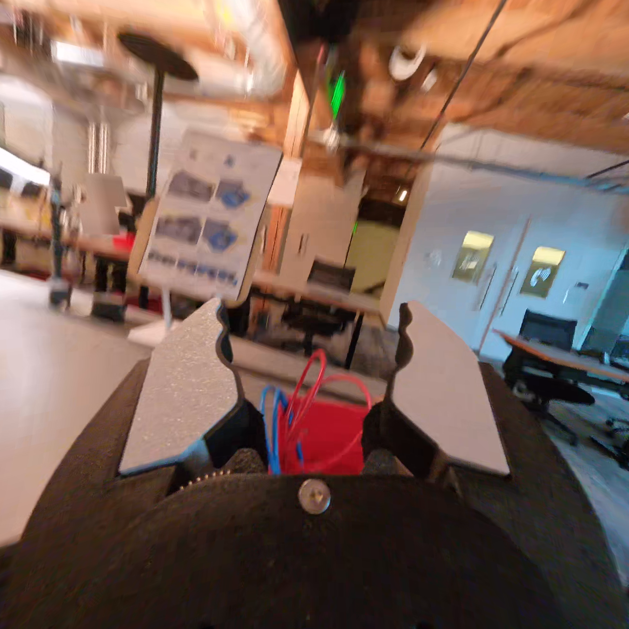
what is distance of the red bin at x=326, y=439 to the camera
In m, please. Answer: 0.42 meters
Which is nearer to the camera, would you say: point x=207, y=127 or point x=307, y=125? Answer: point x=307, y=125
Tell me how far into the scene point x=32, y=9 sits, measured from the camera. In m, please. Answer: 3.48 meters
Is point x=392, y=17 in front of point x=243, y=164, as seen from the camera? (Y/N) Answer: N
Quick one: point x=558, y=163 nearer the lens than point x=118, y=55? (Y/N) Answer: N
